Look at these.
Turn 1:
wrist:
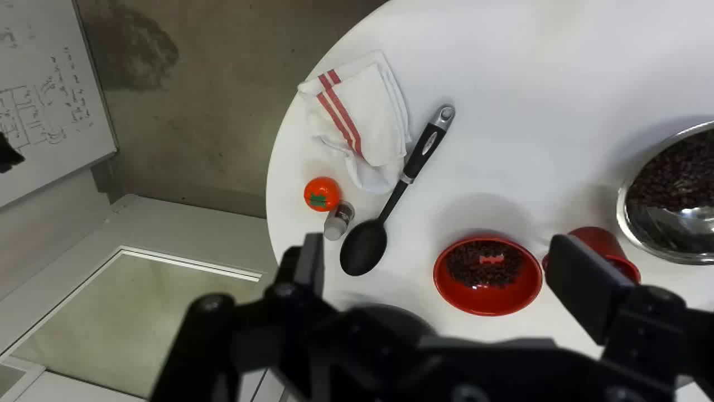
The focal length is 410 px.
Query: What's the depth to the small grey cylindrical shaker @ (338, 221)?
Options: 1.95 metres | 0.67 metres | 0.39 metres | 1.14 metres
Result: 0.67 metres
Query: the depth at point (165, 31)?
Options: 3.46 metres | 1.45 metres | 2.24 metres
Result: 1.45 metres
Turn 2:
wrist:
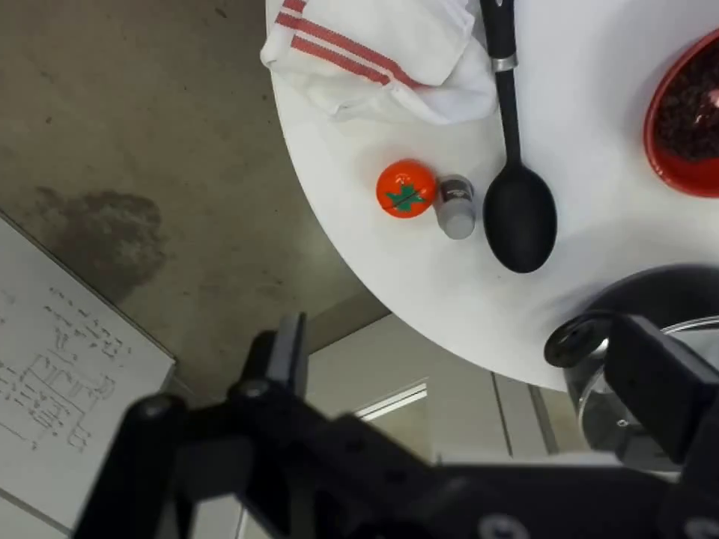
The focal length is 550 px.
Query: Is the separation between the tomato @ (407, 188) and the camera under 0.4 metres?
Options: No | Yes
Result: No
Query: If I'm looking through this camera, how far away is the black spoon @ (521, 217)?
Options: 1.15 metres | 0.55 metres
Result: 0.55 metres
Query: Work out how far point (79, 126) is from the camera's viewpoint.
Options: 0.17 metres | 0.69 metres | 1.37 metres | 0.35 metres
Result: 1.37 metres
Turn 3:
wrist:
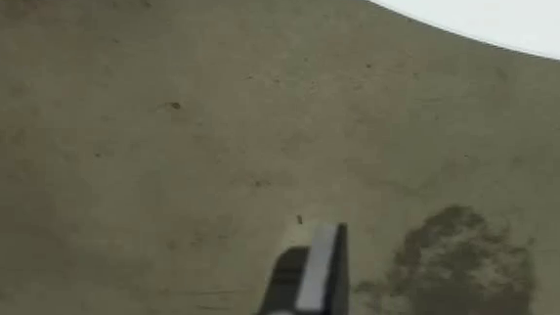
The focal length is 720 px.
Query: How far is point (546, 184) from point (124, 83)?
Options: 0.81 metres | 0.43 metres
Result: 0.81 metres
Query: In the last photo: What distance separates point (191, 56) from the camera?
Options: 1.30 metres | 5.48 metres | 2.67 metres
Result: 1.30 metres
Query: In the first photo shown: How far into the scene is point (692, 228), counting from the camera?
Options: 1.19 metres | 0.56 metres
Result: 0.56 metres
